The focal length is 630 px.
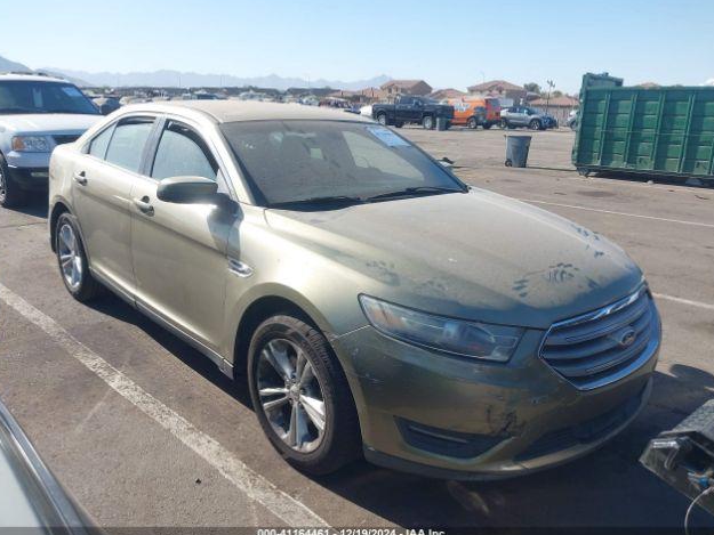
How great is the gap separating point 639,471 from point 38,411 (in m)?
3.28

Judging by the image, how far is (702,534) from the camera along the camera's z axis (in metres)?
2.79

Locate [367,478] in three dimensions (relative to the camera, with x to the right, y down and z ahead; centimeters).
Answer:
(5, 104, 312)

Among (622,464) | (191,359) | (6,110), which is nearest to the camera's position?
(622,464)

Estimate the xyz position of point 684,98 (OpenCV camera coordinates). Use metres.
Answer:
(7.32, -3.77, 14.17)

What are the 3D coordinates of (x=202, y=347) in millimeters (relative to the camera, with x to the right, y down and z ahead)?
(-888, 460, 3651)

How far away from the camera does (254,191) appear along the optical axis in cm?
346

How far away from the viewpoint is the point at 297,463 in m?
3.09

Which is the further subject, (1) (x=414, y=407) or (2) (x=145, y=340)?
(2) (x=145, y=340)

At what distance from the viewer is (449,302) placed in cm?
263

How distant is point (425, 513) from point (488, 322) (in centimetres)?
95

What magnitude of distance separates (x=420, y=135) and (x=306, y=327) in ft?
97.8

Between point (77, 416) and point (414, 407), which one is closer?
point (414, 407)

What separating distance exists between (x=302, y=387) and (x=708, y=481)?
170 centimetres

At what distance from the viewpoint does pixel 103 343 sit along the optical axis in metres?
4.53

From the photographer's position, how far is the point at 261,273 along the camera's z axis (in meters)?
3.10

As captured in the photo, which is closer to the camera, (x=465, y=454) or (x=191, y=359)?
(x=465, y=454)

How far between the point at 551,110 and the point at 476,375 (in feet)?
240

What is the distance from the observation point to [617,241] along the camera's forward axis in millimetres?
8136

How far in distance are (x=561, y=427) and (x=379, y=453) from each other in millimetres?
766

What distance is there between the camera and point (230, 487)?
9.86 feet

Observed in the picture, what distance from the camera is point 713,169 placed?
13915 millimetres

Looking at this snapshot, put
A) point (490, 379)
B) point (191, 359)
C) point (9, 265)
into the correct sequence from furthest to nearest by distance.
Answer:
point (9, 265)
point (191, 359)
point (490, 379)
